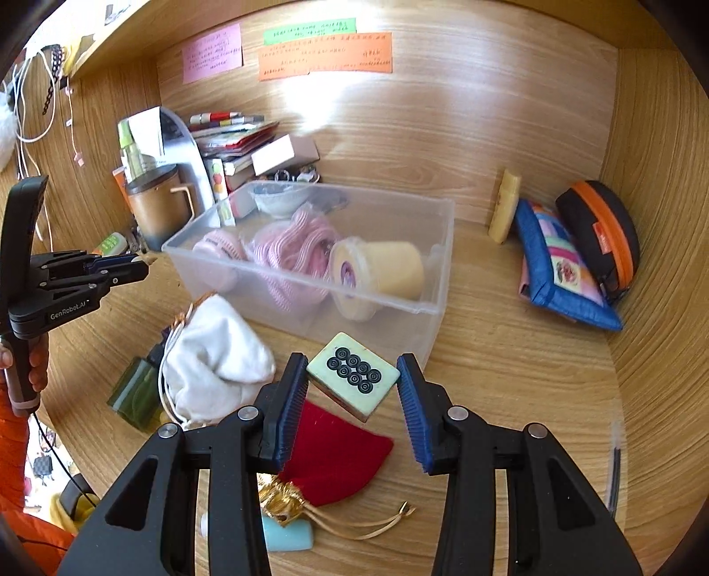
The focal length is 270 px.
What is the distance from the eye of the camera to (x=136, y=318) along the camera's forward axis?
249 mm

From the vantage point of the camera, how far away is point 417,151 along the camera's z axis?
13.28 inches

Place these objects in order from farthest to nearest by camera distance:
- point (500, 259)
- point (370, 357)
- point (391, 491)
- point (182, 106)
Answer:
point (182, 106), point (500, 259), point (391, 491), point (370, 357)

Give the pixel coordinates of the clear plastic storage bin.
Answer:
(437,265)

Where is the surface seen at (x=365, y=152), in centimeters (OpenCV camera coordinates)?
(2.2, -20.7, 36.1)

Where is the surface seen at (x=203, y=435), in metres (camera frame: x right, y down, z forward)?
(-0.046, 0.044, 0.069)

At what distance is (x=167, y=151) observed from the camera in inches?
12.01

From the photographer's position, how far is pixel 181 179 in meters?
0.336

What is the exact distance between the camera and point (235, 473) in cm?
5.2

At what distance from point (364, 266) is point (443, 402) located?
0.128m

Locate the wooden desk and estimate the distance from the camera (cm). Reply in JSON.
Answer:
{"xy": [509, 354], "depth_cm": 21.2}

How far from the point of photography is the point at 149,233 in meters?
0.316

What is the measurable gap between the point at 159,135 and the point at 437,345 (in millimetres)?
388

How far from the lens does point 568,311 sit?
0.634 ft

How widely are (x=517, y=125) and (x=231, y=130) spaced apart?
395 mm

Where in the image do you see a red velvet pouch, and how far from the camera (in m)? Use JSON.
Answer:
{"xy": [341, 456], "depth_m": 0.149}

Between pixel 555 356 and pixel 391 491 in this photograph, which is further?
pixel 555 356

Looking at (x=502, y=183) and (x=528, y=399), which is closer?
(x=528, y=399)

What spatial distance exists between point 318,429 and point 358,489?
49mm

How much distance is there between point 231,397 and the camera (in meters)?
0.160

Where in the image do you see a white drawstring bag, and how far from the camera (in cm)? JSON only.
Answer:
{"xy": [212, 359], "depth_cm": 16.4}
